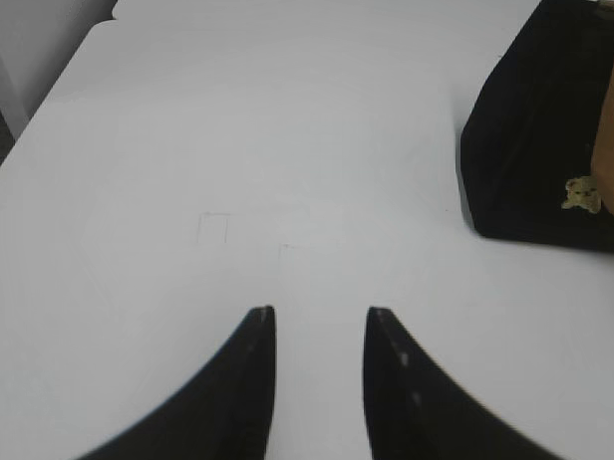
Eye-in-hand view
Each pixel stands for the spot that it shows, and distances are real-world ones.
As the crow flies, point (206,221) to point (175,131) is 13.4 cm.
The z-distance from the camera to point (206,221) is 43.1 cm.
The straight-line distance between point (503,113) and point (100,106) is 41.4 cm.
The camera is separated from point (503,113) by 40.3 cm.
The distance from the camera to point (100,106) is 53.8 cm.
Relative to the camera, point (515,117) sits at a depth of 38.3 cm.
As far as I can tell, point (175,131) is 51.2 cm from the camera.
